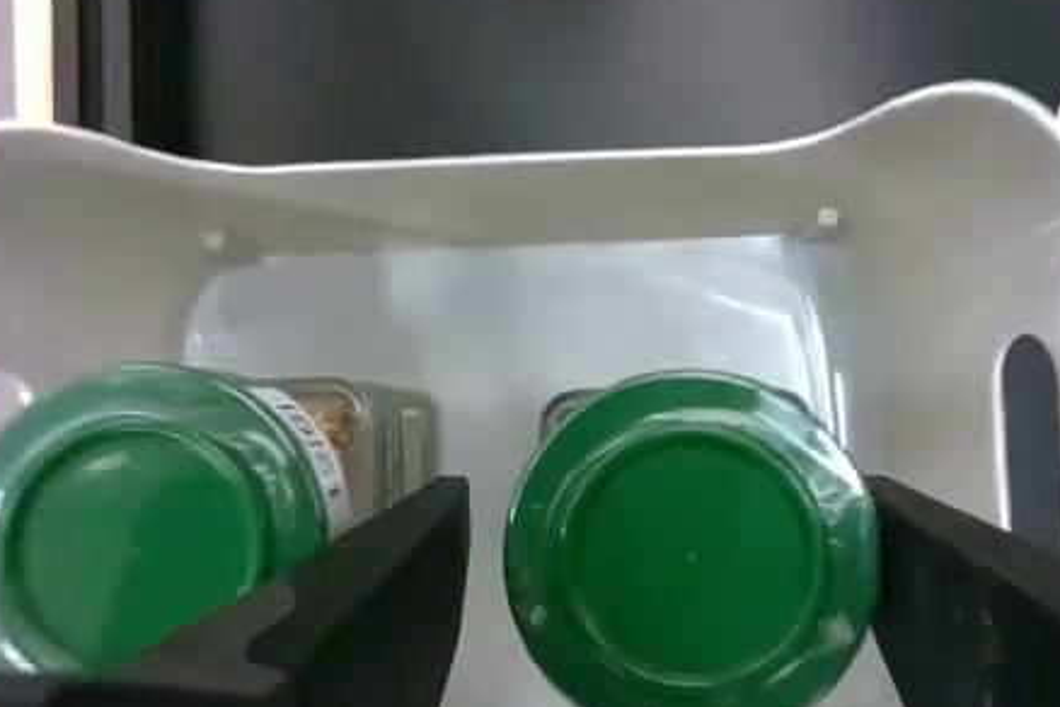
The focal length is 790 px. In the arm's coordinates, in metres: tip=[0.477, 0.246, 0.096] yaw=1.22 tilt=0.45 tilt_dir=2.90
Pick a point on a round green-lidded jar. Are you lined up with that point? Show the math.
Round green-lidded jar: pixel (690, 529)
Spot straight below the gripper: (665, 507)
Offset right in the picture ~ 0.003 m
Offset up in the picture ~ -0.001 m
Picture right, in the arm's axes = (cos(yaw), sin(yaw)) = (cos(1.22), sin(1.22)) = (0.344, 0.939)
Picture up, in the arm's axes = (-sin(yaw), cos(yaw)) = (-0.939, 0.344)
Move = offset right * picture right + offset up * picture up = 0.003 * (0.344, 0.939) + (-0.001) * (-0.939, 0.344) = (0.002, 0.002) m
Target = tip + move = (0.477, 0.246) + (0.002, 0.002) = (0.479, 0.248) m
Length of the move = sqrt(0.002**2 + 0.002**2) = 0.003 m
Lined up (within 0.02 m)? 0.003 < 0.02, so yes
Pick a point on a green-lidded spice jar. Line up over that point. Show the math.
Green-lidded spice jar: pixel (175, 475)
Spot straight below the gripper: (665, 507)
Offset right in the picture ~ -0.058 m
Offset up in the picture ~ 0.004 m
Picture right, in the arm's axes = (cos(yaw), sin(yaw)) = (cos(1.22), sin(1.22)) = (0.344, 0.939)
Picture up, in the arm's axes = (-sin(yaw), cos(yaw)) = (-0.939, 0.344)
Move = offset right * picture right + offset up * picture up = -0.058 * (0.344, 0.939) + 0.004 * (-0.939, 0.344) = (-0.024, -0.053) m
Target = tip + move = (0.477, 0.246) + (-0.024, -0.053) = (0.453, 0.193) m
Length of the move = sqrt((-0.024)**2 + (-0.053)**2) = 0.058 m
Lined up before the move (within 0.02 m)? 0.058 >= 0.02, so no
